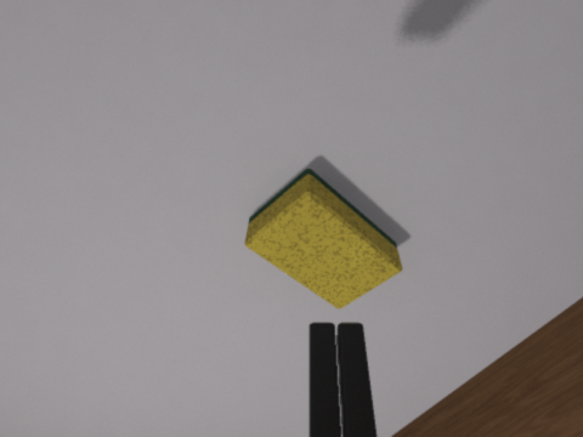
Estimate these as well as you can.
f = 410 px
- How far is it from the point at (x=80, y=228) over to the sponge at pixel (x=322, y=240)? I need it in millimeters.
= 175
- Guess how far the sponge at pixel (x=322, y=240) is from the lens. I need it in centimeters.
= 26.4
